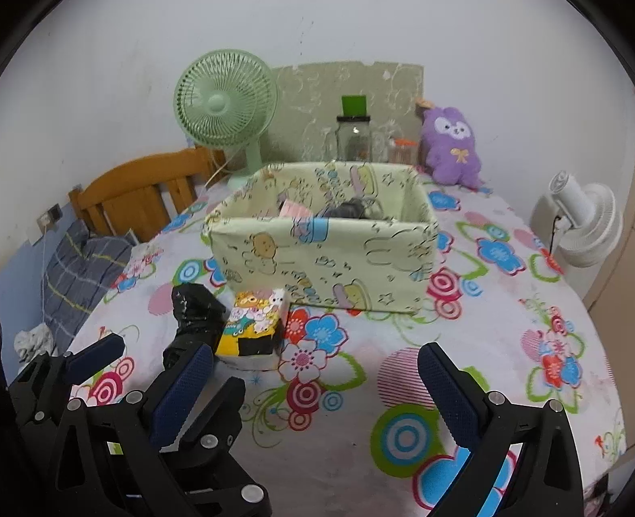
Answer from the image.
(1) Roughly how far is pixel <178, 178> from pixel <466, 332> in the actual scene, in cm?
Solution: My estimate is 82.5 cm.
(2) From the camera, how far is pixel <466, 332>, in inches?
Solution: 7.6 in, roughly.
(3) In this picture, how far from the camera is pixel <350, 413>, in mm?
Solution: It's about 153 mm away.
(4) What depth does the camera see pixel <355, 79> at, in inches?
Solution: 19.4 in.
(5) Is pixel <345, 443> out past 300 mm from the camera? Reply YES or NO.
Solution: NO
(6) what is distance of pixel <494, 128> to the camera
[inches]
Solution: Estimated at 19.0 in.
